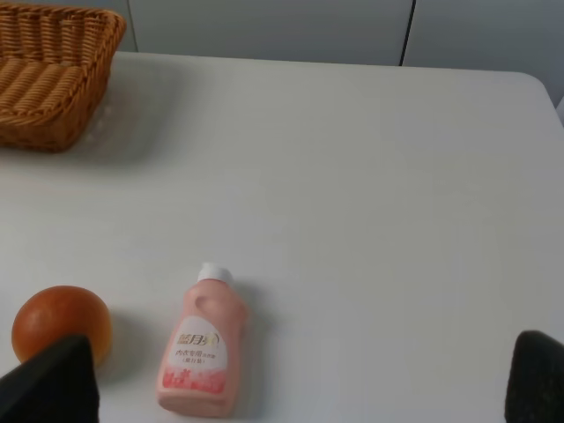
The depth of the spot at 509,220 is 50 centimeters.
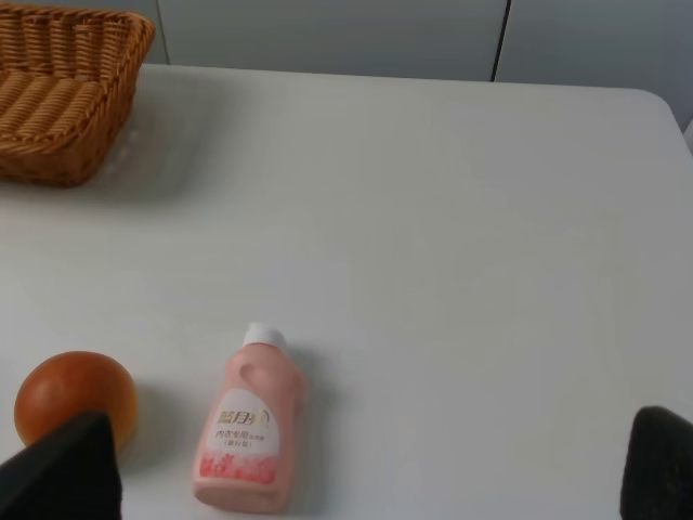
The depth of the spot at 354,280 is 48 centimeters.
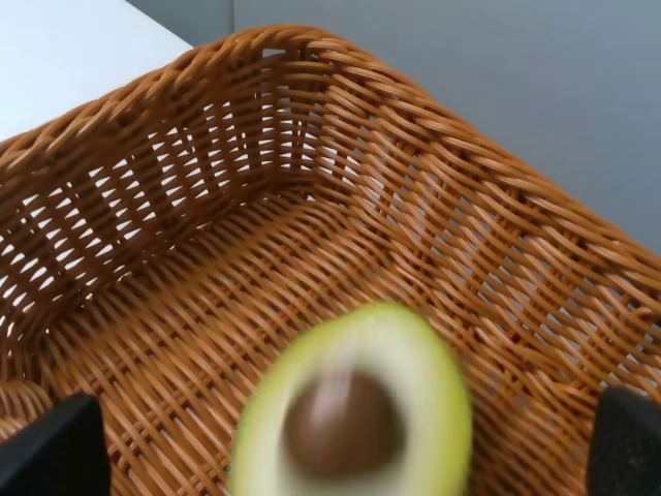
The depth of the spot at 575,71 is 35 centimeters.
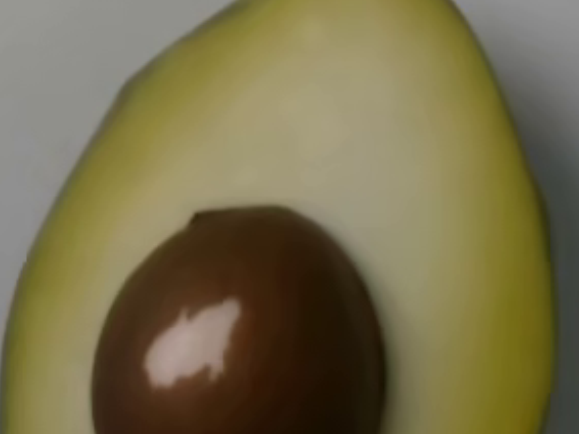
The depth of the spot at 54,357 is 15 centimeters.
